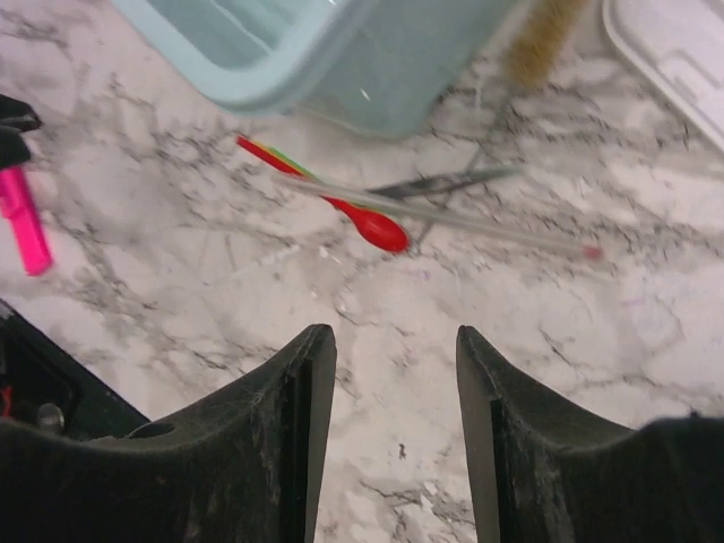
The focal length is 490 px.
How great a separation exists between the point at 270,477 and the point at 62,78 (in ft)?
1.508

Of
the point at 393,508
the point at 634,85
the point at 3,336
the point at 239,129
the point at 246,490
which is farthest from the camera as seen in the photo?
the point at 3,336

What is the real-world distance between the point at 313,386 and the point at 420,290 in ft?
0.580

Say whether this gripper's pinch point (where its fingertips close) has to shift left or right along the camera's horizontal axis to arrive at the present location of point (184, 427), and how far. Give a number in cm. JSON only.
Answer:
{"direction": "left", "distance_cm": 3.6}

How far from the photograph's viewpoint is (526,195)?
0.860ft

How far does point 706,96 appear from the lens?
21.4 centimetres

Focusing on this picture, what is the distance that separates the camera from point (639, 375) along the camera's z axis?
0.235 meters

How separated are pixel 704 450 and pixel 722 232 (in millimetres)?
246

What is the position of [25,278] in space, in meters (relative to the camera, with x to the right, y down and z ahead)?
(-0.287, 0.006, 0.447)

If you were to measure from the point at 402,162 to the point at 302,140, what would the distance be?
0.239 ft

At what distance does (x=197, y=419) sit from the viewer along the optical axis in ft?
0.267

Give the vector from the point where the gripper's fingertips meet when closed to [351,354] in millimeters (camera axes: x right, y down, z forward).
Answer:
(-16, 32, 159)

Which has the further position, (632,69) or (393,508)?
(393,508)

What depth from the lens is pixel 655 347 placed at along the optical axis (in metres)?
0.232

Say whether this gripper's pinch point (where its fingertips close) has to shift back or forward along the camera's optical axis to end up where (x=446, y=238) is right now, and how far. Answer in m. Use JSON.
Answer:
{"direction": "forward", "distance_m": 0.133}

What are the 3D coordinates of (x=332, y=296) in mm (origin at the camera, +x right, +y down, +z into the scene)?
(-18, 16, 314)

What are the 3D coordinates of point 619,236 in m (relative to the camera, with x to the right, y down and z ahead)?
(0.133, -0.018, 0.241)

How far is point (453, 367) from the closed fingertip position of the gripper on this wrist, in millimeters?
141

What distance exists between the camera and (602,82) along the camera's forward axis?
24.6 cm

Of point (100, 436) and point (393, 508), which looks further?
point (100, 436)

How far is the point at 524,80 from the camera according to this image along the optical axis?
264mm

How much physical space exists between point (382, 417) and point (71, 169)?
329mm

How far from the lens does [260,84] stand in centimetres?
16.1

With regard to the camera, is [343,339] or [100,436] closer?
[343,339]

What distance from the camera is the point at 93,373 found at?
41.0cm

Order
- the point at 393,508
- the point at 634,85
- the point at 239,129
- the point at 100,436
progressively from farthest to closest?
1. the point at 100,436
2. the point at 239,129
3. the point at 393,508
4. the point at 634,85

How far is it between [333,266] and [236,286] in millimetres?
76
